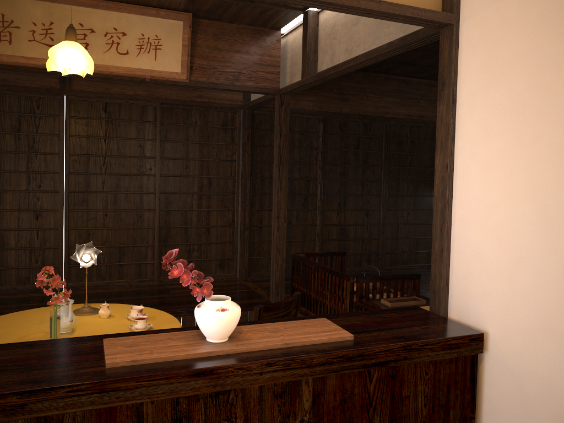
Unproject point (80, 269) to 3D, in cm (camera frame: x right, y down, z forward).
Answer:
(-212, 75, 513)

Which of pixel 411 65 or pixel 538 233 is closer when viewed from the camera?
pixel 538 233

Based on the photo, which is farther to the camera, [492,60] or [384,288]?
[384,288]

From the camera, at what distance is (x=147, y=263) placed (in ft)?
17.7

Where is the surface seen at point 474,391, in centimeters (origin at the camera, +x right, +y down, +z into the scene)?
(88, 89, 224)

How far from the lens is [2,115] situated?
189 inches

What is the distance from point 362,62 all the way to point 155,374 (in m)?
2.40

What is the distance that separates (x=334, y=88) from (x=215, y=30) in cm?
216

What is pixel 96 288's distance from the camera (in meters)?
5.14

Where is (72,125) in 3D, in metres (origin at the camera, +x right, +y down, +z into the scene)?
(-2.16, -0.74, 5.03)

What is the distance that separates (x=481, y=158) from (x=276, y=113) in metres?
2.65

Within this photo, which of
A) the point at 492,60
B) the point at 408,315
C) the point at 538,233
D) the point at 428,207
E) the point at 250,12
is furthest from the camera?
the point at 428,207

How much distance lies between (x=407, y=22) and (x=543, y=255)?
1.27m

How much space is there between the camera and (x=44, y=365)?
5.65 ft

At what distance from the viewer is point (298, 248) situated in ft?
20.0

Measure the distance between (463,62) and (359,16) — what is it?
126 cm

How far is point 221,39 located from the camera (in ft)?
14.4

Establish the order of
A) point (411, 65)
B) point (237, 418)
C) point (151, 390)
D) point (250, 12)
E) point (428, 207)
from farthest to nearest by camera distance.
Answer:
point (428, 207) → point (411, 65) → point (250, 12) → point (237, 418) → point (151, 390)

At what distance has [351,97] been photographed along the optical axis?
6217mm

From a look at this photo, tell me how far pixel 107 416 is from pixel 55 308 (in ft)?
4.16

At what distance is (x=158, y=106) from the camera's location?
210 inches

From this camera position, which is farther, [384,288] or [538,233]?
[384,288]

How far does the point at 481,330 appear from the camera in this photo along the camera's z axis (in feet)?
7.51
